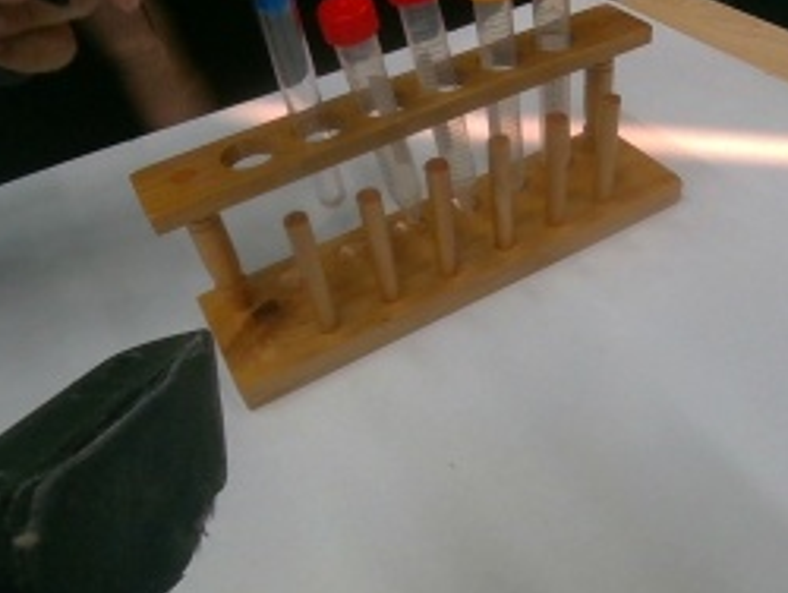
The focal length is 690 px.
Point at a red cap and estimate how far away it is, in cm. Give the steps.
Position in the image: (348, 17)
Edges: (319, 18), (376, 18)
Size in pixels = 376 - 319 = 57 px
Real size: about 2.1 cm
Depth = focal length * real size / size in pixels = 690 * 2.1 / 57 = 25.4 cm
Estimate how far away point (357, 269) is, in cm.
32.5
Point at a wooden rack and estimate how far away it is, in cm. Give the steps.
Position in the image: (301, 313)
Edges: (215, 280), (616, 120)
Size in pixels = sqrt((616 - 215)^2 + (280 - 120)^2) = 432 px
Real size: about 19.6 cm
Depth = focal length * real size / size in pixels = 690 * 19.6 / 432 = 31.3 cm
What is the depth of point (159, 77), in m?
1.105
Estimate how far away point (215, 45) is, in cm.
112.8
